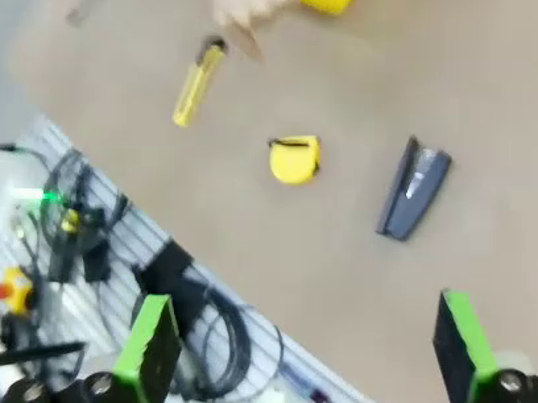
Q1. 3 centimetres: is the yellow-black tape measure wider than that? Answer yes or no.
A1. yes

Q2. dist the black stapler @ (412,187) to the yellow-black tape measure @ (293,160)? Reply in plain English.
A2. The direct distance between the black stapler and the yellow-black tape measure works out to 15.0 centimetres.

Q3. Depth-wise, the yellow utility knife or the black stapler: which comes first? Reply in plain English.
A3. Of the yellow utility knife and the black stapler, the one in front from the camera's view is the black stapler.

